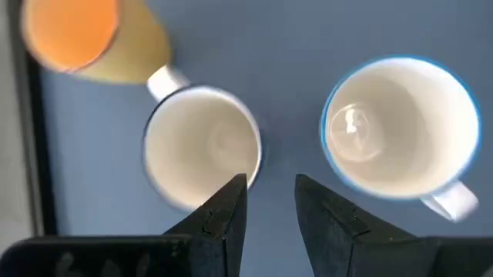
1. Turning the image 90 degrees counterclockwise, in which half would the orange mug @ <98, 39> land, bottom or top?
bottom
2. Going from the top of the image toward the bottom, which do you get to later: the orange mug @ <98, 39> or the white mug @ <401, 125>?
the white mug
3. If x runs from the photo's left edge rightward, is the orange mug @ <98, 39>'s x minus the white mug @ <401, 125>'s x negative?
yes
